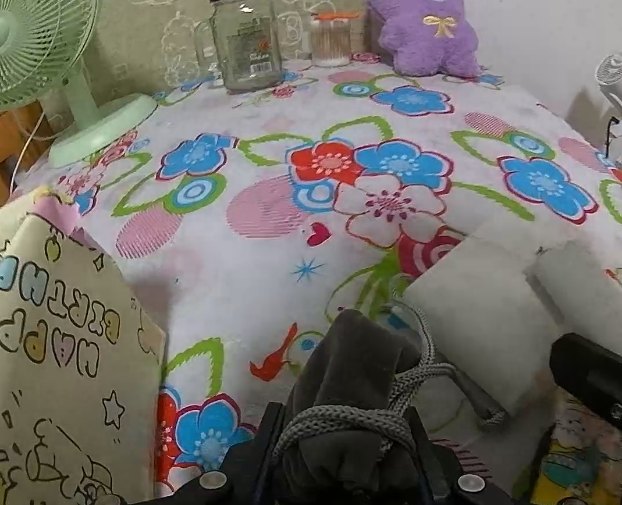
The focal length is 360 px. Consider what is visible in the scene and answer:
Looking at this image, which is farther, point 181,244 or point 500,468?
point 181,244

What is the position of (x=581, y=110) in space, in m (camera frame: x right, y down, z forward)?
(0.574, -0.352, 0.581)

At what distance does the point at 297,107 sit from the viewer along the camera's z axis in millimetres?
346

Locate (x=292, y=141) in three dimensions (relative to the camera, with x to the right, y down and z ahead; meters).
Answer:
(-0.016, -0.094, 0.290)

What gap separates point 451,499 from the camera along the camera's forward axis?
61 millimetres

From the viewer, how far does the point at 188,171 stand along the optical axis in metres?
0.281

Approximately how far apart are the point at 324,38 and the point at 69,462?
0.505 m

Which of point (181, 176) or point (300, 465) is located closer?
point (300, 465)

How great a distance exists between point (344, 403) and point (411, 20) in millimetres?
459

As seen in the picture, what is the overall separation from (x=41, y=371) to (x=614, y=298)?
0.175 metres

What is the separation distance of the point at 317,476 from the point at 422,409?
73mm

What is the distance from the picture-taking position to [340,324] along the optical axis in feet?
0.328

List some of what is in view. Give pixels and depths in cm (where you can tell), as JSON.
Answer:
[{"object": "purple plush", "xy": [422, 14]}, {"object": "grey velvet drawstring pouch", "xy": [352, 381], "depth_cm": 8.4}, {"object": "green fan", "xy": [21, 32]}, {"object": "glass jar", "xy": [248, 43]}, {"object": "cotton swab jar", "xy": [332, 41], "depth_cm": 43.0}, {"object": "roll", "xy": [585, 288], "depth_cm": 9.2}]

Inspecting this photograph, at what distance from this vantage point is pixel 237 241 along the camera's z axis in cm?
20.7

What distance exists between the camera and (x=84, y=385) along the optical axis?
89 millimetres

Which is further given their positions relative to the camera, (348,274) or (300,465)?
(348,274)

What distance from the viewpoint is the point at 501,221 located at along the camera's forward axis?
16.4 cm

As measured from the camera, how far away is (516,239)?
0.495ft
